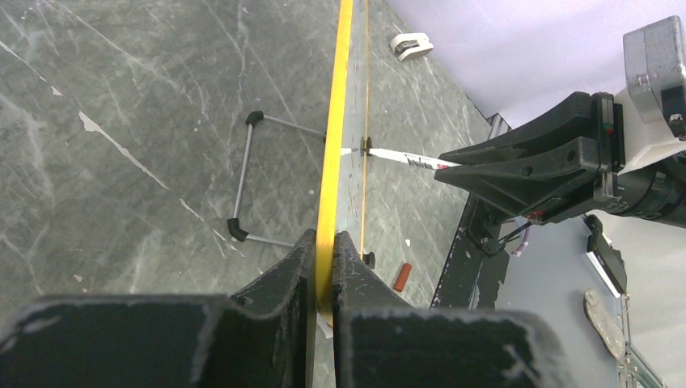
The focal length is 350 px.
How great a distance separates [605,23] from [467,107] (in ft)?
0.871

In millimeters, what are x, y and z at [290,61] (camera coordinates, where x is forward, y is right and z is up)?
(474, -71, 185)

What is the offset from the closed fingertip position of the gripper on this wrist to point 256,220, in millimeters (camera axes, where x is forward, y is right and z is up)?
(214, -83, -7)

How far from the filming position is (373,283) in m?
0.088

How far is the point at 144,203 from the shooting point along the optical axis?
0.307 metres

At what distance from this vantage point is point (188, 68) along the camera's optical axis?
1.241 feet

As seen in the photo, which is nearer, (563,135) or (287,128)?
(563,135)

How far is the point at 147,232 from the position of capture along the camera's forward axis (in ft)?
0.986

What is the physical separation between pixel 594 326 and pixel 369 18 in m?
0.752

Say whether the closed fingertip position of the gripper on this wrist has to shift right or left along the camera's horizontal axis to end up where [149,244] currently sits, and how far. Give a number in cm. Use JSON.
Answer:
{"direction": "left", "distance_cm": 16.0}

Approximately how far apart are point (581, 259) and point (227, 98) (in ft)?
2.722

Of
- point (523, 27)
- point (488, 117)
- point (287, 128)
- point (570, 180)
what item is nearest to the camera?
point (570, 180)

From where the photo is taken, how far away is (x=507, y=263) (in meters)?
0.608

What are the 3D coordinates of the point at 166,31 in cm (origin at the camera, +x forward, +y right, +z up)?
(37.9, -19.3, 18.1)

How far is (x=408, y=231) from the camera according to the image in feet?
1.622

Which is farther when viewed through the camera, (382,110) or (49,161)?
(382,110)

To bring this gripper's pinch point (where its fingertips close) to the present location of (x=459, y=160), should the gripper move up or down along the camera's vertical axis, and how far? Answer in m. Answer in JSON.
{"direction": "up", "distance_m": 0.049}

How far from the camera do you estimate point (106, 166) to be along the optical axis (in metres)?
0.300

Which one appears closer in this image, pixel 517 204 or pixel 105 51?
pixel 517 204

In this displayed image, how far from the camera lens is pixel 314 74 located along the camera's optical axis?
494 mm

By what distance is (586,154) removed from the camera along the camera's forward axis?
8.52 inches

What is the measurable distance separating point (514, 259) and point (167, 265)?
1.866 feet

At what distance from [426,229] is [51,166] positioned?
1.444 ft

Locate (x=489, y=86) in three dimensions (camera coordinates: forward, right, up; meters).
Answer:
(0.775, 0.330, 0.246)

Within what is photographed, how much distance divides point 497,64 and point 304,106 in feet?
1.636

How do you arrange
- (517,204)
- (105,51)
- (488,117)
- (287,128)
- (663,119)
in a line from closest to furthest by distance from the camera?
(663,119), (517,204), (105,51), (287,128), (488,117)

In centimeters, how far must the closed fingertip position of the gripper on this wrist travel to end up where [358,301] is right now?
7.5
